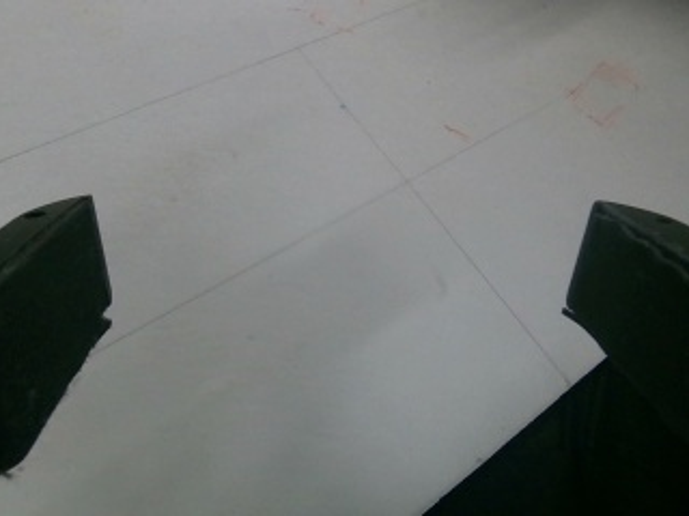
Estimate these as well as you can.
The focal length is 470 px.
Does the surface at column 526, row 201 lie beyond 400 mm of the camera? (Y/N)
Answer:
N
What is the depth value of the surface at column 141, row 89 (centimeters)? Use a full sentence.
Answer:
Along the camera's viewing axis, the surface at column 141, row 89 is 20.9 cm out.
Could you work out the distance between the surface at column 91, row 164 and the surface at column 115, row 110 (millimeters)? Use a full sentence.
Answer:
The distance of the surface at column 91, row 164 from the surface at column 115, row 110 is about 30 mm.
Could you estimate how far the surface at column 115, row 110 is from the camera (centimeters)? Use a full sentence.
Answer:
Looking through the camera, the surface at column 115, row 110 is about 20.2 cm away.
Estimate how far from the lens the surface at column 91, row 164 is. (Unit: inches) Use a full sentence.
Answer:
Looking through the camera, the surface at column 91, row 164 is about 7.4 in away.
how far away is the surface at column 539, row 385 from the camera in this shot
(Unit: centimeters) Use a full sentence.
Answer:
From the viewpoint of this photo, the surface at column 539, row 385 is 18.9 cm away.
